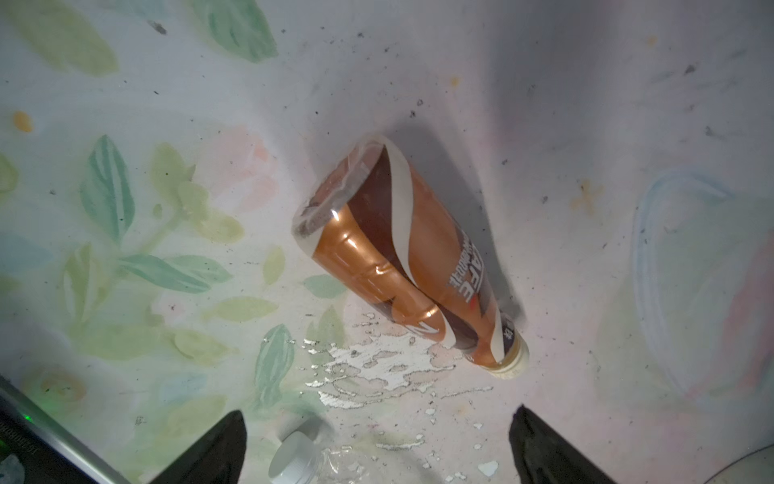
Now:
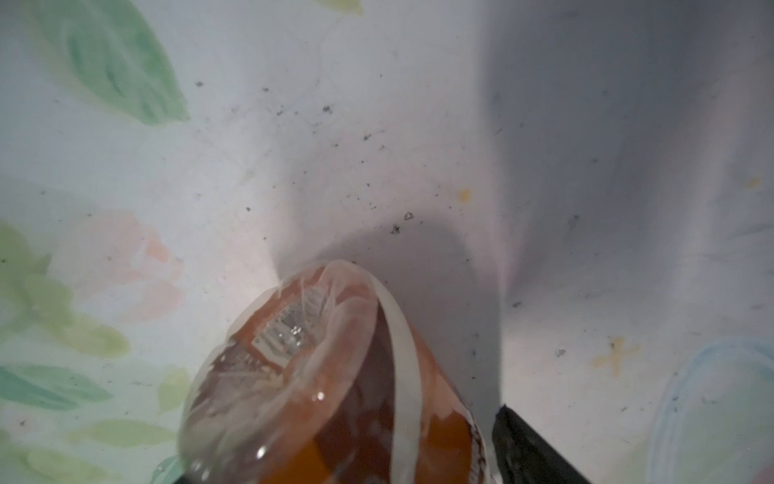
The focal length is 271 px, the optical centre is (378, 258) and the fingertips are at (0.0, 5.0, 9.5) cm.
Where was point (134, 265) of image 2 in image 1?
[246, 166]
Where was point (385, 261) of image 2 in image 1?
[408, 139]
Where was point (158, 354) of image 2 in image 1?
[262, 236]
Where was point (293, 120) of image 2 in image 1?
[340, 45]
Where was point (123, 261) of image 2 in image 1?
[239, 164]
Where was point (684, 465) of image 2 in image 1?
[667, 296]
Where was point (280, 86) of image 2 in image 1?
[331, 24]
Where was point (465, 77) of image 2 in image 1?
out of view
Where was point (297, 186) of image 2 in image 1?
[346, 91]
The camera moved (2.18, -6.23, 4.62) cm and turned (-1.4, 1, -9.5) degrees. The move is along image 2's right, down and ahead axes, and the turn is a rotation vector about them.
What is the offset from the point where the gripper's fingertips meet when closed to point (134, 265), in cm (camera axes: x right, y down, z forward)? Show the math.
Match in image 1: (246, 166)
Lens distortion: small
Without the rotation = (246, 166) rotated by (1.4, -1, 9.5) degrees = (257, 136)
Parallax in y = 136 - 265 = -129 px
Pixels from centre = 136 - 258 = -122 px
Depth = (focal length · move down - pixels from centre · move ahead) / parallax = (271 · (-6.23) - (-122) · 4.62) / (-129) = (-1688.33 - (-563.64)) / (-129) = -1124.69 / (-129) = 8.7 cm
Right of the camera = (x - centre x) · depth / focal length = (134 - 378) · 8.7 / 271 = -7.8 cm
Down from the camera = (y - centre y) · depth / focal length = (265 - 258) · 8.7 / 271 = 0.2 cm
From the fingertips = (right, down, depth) - fingertips = (-7.8, 0.2, 8.7) - (0.0, 5.0, 9.5) = (-7.8, -4.8, -0.8) cm
Would the fingertips close on that exact spot? no
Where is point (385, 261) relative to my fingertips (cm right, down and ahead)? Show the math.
Match in image 1: (408, 139)
Lens distortion: small, but non-square pixels can throw off triangulation
Depth ≈ 10.2 cm
Right of the camera = (x - centre x) · depth / focal length = (385 - 378) · 10.2 / 271 = 0.3 cm
Down from the camera = (y - centre y) · depth / focal length = (261 - 258) · 10.2 / 271 = 0.1 cm
From the fingertips = (right, down, depth) - fingertips = (0.3, 0.1, 10.2) - (0.0, 5.0, 9.5) = (0.3, -4.9, 0.7) cm
Would the fingertips close on that exact spot? no
